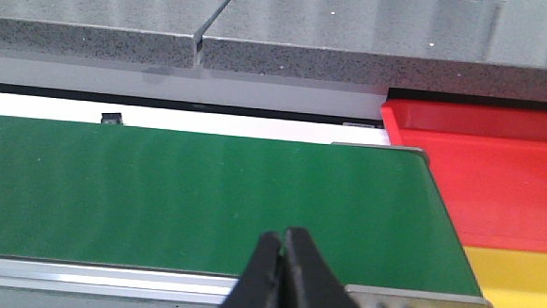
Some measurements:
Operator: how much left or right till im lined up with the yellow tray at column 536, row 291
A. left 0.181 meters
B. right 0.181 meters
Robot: B. right 0.181 meters
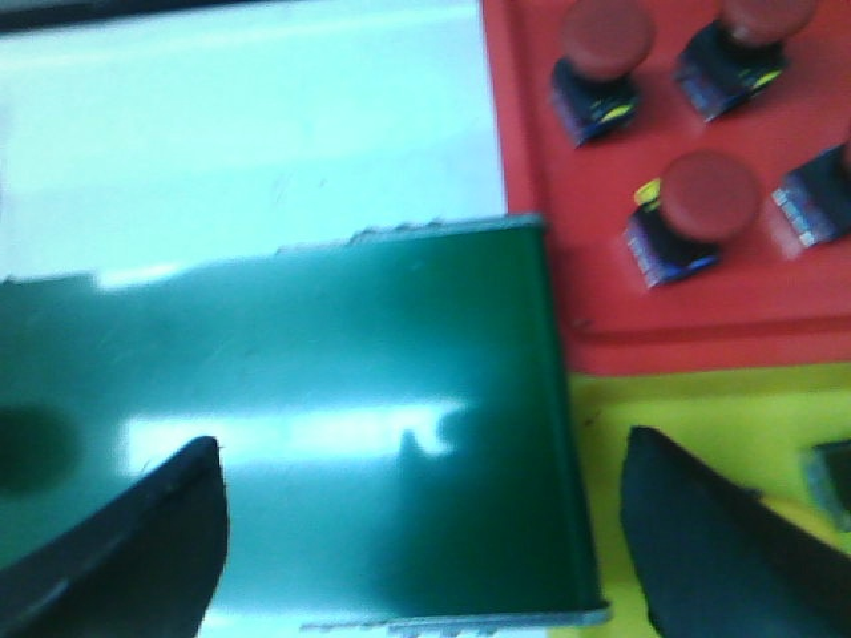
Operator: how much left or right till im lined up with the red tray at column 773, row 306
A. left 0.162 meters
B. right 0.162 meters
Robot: B. right 0.162 meters
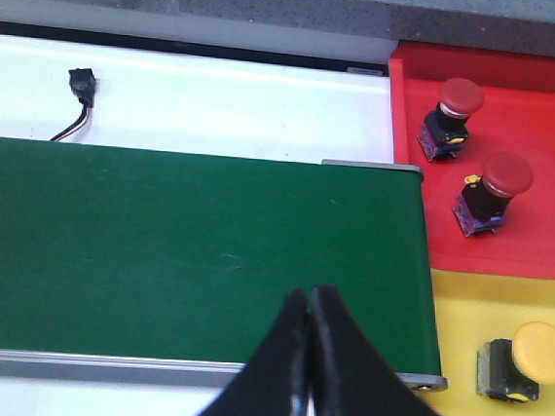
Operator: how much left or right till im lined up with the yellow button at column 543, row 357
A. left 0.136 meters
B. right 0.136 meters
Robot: B. right 0.136 meters
